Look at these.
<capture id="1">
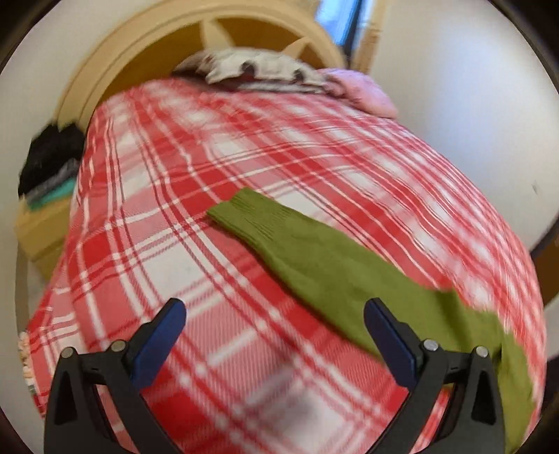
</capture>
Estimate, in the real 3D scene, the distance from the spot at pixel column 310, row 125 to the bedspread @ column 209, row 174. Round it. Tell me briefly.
Straight line: 14 inches.
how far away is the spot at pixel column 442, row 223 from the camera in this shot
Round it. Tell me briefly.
Its depth is about 14 inches.
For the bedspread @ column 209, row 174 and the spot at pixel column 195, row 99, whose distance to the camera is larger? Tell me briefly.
The spot at pixel column 195, row 99 is further.
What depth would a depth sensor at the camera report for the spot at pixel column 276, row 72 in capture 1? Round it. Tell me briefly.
It's 25 inches away.
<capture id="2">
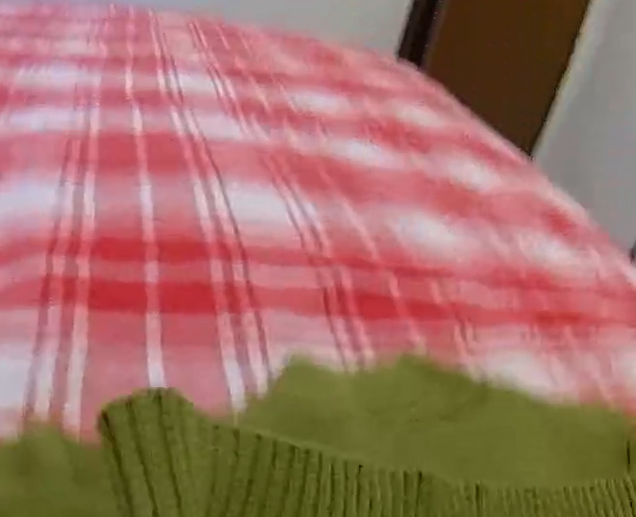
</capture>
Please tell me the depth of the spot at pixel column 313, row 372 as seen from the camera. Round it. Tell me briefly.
Depth: 12 inches.
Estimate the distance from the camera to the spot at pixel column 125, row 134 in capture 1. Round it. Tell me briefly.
Close to 12 inches.
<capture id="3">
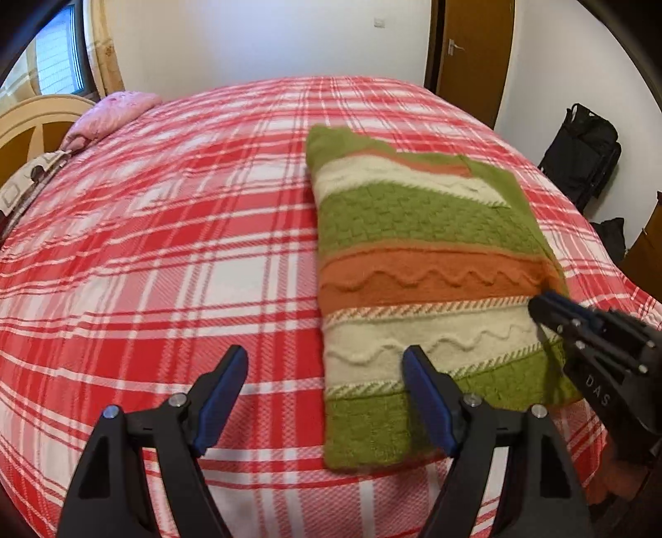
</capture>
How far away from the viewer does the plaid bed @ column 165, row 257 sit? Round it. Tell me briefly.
8 inches.
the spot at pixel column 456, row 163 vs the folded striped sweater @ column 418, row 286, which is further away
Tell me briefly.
My answer is the spot at pixel column 456, row 163.
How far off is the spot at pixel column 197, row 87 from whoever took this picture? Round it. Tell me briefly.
Looks like 56 inches.
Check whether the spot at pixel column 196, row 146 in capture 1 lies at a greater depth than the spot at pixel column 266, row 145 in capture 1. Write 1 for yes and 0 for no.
0
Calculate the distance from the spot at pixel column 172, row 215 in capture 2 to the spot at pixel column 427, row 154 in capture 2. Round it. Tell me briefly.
I'd say 16 inches.
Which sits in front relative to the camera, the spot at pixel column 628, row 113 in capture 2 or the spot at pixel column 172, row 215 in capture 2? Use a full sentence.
I'd say the spot at pixel column 172, row 215 in capture 2.
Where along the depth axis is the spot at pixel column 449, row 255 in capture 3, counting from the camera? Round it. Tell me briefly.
I'd say 5 inches.
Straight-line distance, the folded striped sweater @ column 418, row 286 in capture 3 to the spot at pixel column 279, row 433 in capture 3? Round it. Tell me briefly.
Around 4 inches, point to point.
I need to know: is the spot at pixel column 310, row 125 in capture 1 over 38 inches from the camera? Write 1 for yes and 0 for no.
0
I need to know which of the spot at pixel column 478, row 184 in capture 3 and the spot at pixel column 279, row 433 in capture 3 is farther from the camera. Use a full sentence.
I'd go with the spot at pixel column 478, row 184 in capture 3.
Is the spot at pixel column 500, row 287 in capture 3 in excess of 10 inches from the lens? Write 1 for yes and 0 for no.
0
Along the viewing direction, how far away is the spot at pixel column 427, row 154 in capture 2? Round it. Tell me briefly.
28 inches.
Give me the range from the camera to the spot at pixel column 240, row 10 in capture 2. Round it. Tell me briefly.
81 inches or so.
